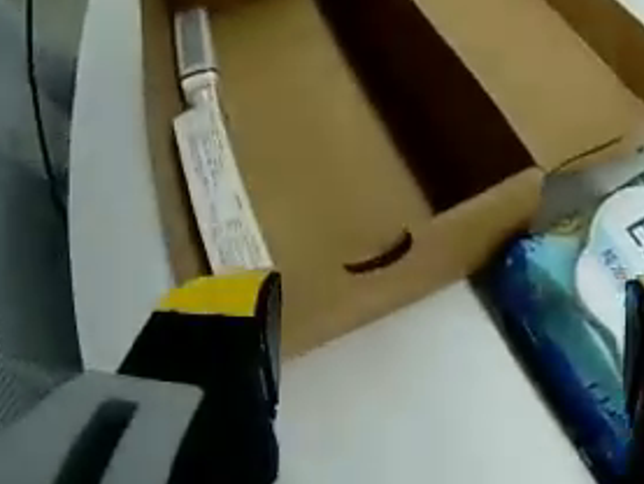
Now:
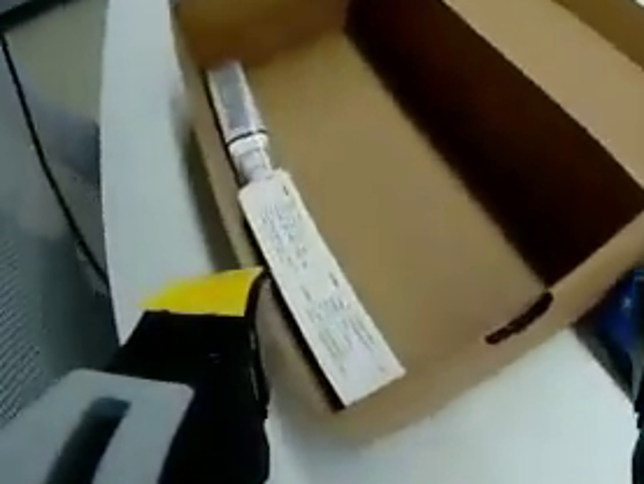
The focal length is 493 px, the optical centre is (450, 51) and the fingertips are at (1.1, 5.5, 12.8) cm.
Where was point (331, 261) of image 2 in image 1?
[239, 185]
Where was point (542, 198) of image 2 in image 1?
[456, 153]
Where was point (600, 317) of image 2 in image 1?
[493, 275]
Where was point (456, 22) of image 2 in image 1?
out of view
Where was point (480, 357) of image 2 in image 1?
[358, 291]
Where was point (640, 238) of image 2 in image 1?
[519, 198]
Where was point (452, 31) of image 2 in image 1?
out of view
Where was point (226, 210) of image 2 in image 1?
[160, 131]
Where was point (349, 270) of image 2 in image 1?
[254, 195]
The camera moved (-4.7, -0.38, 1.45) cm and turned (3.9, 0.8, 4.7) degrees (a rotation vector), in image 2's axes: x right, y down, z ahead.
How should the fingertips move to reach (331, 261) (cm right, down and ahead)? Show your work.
Match in image 1: (239, 185)
Lens distortion: too large to triangulate
Estimated depth ≈ 19.0 cm
Right of the camera ≈ -5.0 cm
Down from the camera ≈ 8.8 cm
Offset = (right, down, depth) - fingertips = (-5.0, 8.8, 19.0) - (1.1, 5.5, 12.8) = (-6.1, 3.3, 6.2) cm
Would closing now pinch that exact spot? no
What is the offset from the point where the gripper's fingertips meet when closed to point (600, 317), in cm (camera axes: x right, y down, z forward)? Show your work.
Match in image 1: (493, 275)
Lens distortion: too large to triangulate
Estimated depth ≈ 21.0 cm
Right of the camera ≈ 7.4 cm
Down from the camera ≈ 13.1 cm
Offset = (right, down, depth) - fingertips = (7.4, 13.1, 21.0) - (1.1, 5.5, 12.8) = (6.3, 7.6, 8.2) cm
Would closing now pinch that exact spot? no
